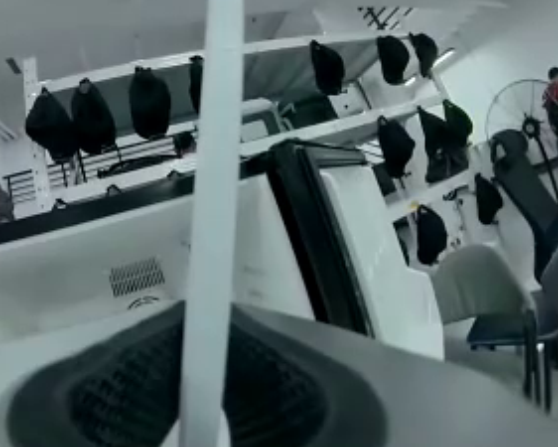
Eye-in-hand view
- What's the z-distance of the shelf at (267, 78) from the camera? No need to be exact.
- roughly 135 centimetres
- Please report the distance between the lens and point (457, 66). No need to be exact.
- roughly 420 centimetres
- How far away does point (136, 209) sit from the point where this was shot? No need to be exact.
- roughly 28 centimetres
